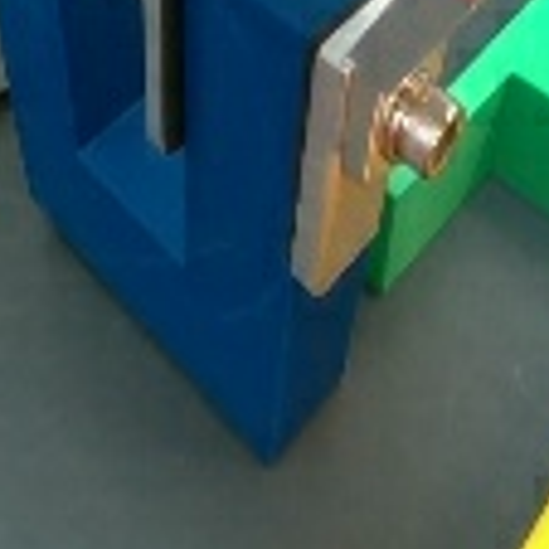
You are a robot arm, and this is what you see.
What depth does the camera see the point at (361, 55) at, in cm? 12.1 centimeters from the camera.
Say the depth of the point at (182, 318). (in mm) Its depth is about 197 millimeters.
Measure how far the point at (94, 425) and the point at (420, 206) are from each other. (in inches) That's roughly 3.9 inches.
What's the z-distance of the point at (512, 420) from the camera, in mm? 203 millimeters.
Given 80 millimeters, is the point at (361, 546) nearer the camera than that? Nope.
